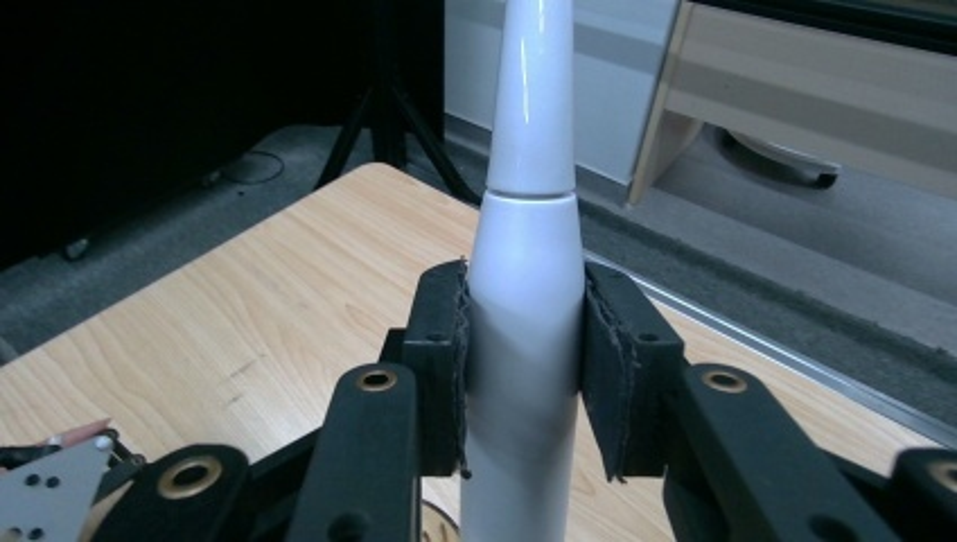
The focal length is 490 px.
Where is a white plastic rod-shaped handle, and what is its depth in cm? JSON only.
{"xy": [527, 267], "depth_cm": 8.6}
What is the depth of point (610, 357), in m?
0.079
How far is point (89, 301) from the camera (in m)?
1.209
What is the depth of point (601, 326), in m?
0.083
